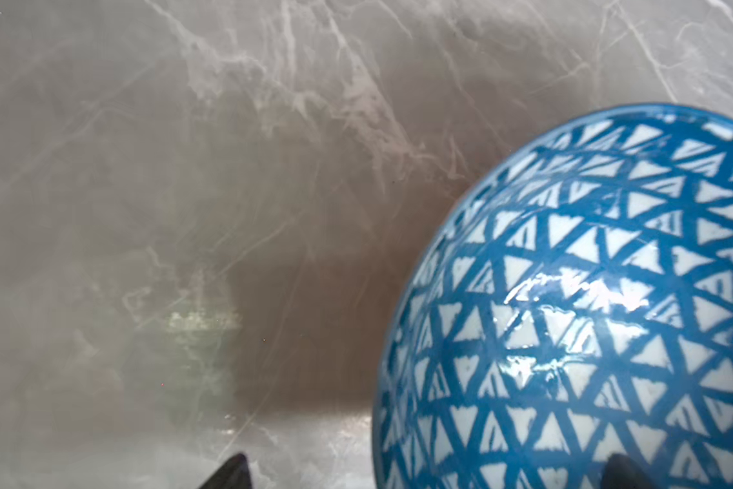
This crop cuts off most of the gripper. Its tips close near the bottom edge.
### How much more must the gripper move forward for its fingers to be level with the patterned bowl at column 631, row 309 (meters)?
~0.047 m.

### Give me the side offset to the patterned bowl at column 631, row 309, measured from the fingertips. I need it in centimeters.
Right: 6.2 cm.

